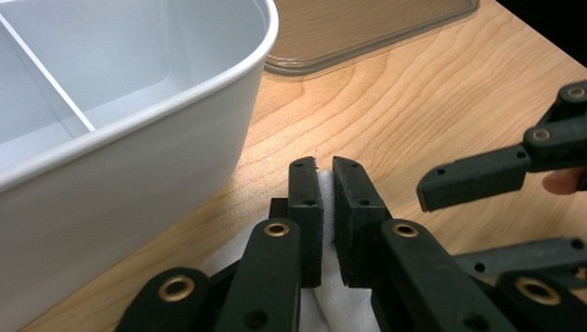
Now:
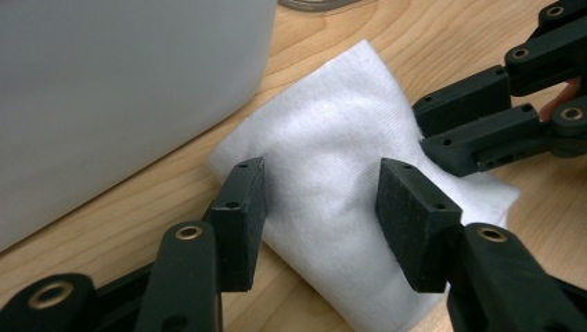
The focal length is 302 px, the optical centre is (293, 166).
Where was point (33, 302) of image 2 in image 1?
on the gripper
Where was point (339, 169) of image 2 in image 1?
hidden
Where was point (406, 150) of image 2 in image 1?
hidden
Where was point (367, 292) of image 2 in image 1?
out of view
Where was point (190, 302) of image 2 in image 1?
on the gripper
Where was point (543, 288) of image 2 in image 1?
on the gripper
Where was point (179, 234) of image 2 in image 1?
on the gripper
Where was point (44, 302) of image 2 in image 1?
on the gripper
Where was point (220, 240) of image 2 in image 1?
on the gripper
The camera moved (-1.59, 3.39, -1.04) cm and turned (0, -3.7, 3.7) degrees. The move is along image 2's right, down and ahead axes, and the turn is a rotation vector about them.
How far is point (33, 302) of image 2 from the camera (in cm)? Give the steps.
Match in image 1: it moves with the camera, so can't triangulate
Estimated depth ≈ 5.5 cm
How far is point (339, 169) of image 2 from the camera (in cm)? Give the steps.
Match in image 1: hidden, so can't triangulate
Estimated depth ≈ 13.6 cm
